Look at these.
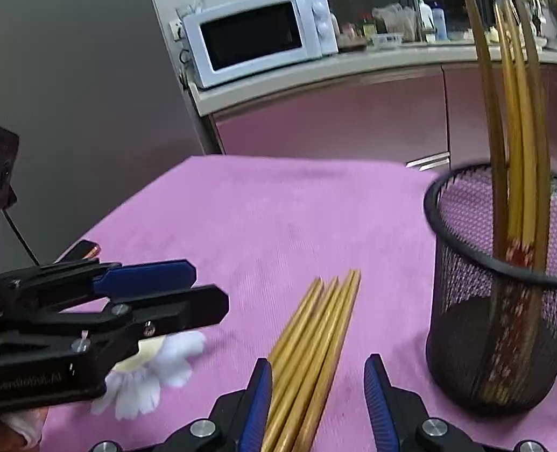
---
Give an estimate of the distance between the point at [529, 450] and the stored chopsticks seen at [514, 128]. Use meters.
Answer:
0.127
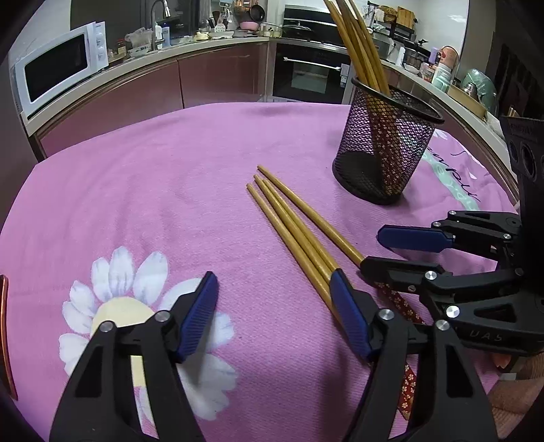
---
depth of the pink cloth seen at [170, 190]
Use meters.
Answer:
0.158
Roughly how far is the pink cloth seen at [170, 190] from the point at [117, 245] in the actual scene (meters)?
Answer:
0.063
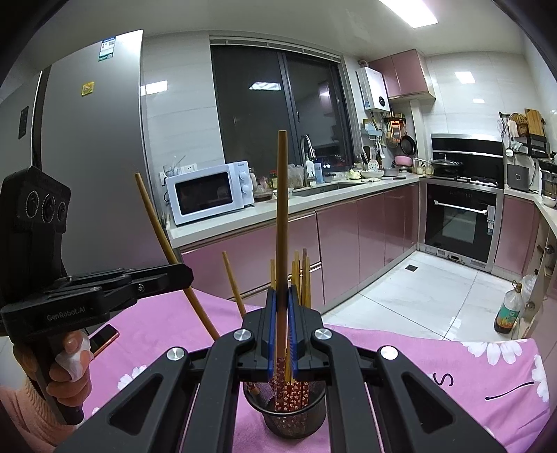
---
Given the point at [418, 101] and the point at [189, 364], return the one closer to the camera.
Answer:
point at [189, 364]
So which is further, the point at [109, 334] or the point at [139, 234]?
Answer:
point at [139, 234]
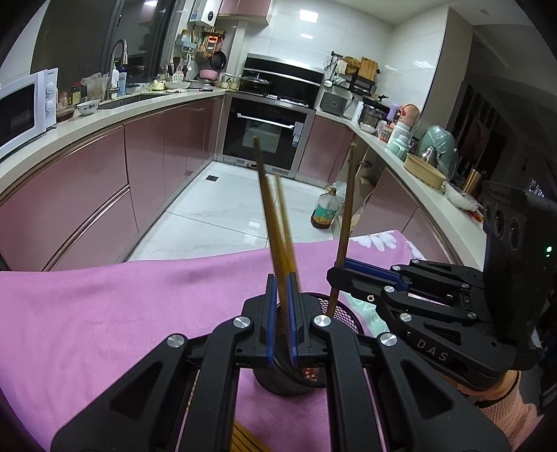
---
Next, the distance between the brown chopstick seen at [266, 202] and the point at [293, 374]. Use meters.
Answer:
0.129
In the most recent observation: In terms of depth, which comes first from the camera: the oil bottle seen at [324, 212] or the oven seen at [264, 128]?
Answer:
oil bottle
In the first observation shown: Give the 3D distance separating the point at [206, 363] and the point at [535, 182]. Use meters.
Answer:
0.203
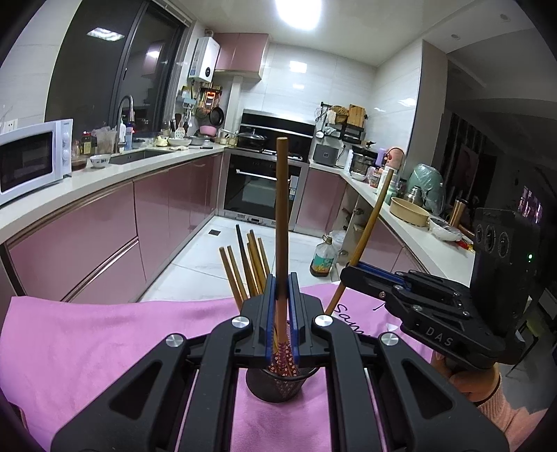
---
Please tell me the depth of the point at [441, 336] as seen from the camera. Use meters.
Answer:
0.094
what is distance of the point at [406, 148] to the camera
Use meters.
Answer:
1.271
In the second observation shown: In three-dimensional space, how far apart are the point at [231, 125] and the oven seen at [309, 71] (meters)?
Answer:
1.967
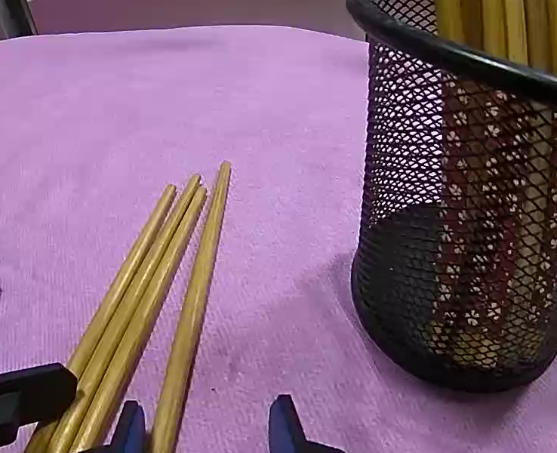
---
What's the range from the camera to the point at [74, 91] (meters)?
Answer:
0.282
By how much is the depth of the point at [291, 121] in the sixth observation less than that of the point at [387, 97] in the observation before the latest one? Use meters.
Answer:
1.409
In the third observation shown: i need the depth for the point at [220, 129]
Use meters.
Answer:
1.298
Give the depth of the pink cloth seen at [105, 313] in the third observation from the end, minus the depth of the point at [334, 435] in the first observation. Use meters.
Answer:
0.043
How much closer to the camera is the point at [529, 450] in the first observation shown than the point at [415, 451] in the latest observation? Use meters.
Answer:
0.057
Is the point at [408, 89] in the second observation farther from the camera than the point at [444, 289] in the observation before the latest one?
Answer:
yes
